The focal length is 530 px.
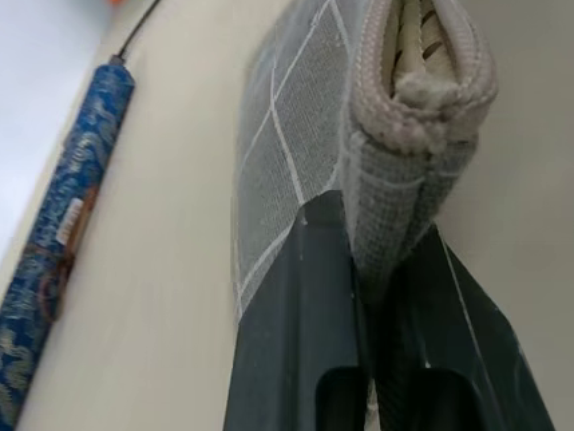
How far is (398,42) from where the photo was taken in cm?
7.0

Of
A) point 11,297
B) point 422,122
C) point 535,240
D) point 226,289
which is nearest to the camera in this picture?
point 422,122

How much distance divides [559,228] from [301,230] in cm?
7.1

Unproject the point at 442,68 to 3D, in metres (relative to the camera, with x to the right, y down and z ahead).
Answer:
(0.019, -0.018, 0.064)

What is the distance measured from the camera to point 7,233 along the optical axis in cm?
61.6

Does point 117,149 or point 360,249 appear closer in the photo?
point 360,249

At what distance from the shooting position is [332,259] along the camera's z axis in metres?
0.068

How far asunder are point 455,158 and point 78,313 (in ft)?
1.106

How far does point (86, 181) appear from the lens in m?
0.417

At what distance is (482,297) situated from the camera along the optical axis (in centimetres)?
6.5

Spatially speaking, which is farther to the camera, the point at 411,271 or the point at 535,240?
the point at 535,240

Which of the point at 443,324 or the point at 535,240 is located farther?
the point at 535,240

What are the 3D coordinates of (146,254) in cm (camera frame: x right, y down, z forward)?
(-7.8, 2.2, 30.0)

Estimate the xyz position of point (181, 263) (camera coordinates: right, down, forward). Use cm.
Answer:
(-5.1, 2.3, 26.1)

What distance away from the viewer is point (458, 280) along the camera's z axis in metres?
0.067

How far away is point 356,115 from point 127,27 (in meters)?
0.637

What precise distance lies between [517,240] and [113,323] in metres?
0.238

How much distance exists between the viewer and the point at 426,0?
76 millimetres

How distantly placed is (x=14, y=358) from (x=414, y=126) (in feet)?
1.233

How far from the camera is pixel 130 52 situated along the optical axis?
55.1 cm

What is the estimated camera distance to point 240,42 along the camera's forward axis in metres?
0.322

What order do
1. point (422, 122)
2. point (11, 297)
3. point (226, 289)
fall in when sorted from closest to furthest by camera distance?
point (422, 122)
point (226, 289)
point (11, 297)

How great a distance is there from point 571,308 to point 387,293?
0.193 feet
